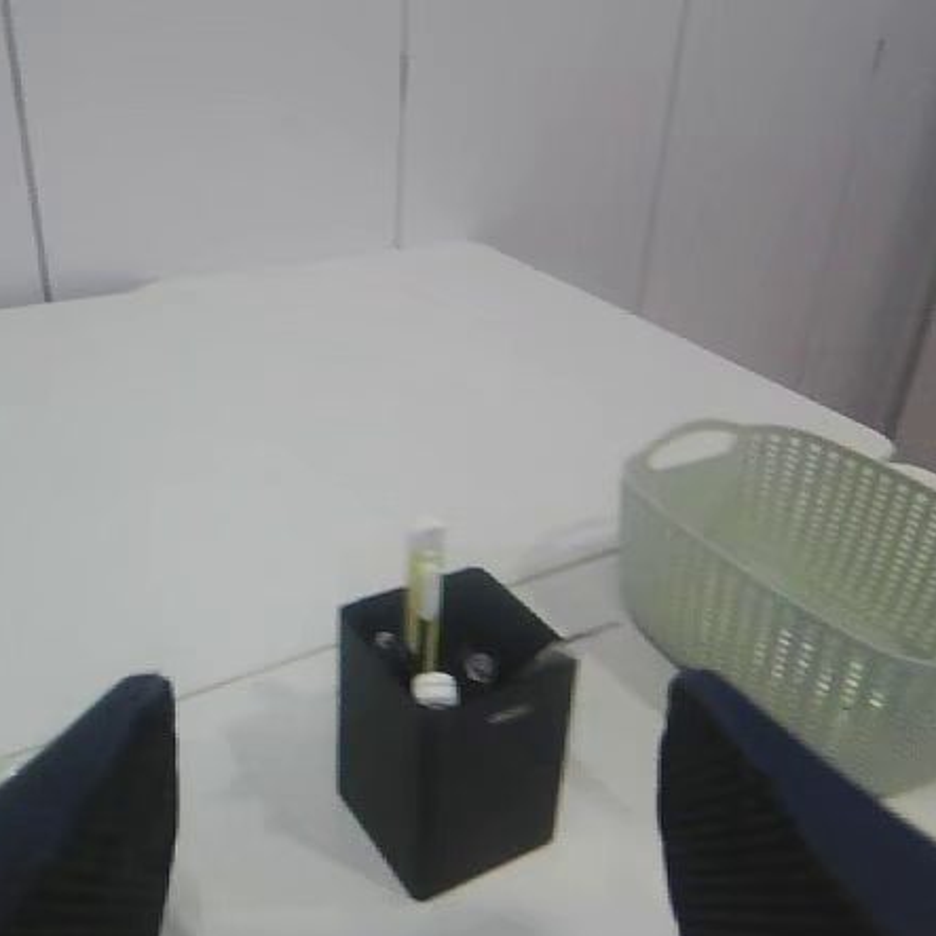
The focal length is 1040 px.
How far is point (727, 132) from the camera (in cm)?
134.0
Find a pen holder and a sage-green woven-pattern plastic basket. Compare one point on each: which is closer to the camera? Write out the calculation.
Pen holder: at (453, 787), depth ~ 40.3 cm
Sage-green woven-pattern plastic basket: at (795, 569), depth ~ 63.1 cm
Comparison: 40.3 < 63.1
Closer: pen holder
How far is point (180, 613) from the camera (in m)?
0.588
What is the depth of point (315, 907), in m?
0.423
